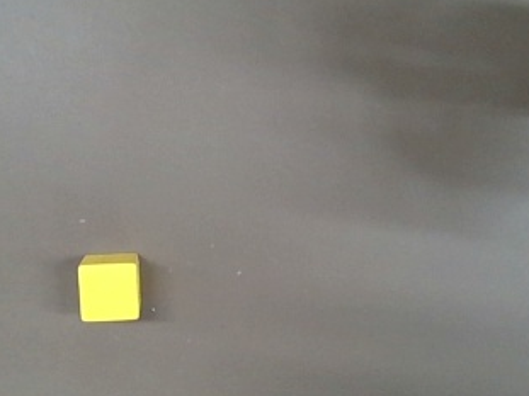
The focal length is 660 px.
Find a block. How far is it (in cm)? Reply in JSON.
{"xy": [108, 274], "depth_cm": 55.6}
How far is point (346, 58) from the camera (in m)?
0.592
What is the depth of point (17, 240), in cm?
60.6
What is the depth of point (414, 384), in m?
0.616
